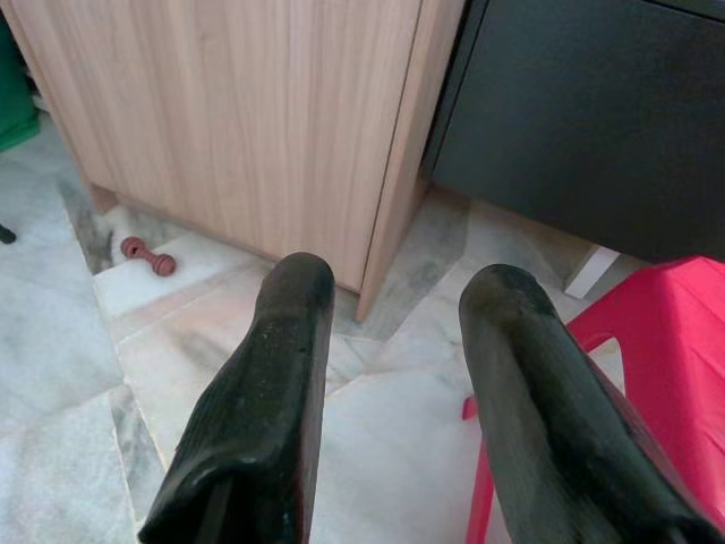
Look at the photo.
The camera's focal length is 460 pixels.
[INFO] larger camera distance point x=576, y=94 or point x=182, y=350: point x=182, y=350
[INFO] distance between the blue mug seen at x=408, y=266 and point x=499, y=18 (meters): not in frame
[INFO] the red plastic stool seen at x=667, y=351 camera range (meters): 0.323
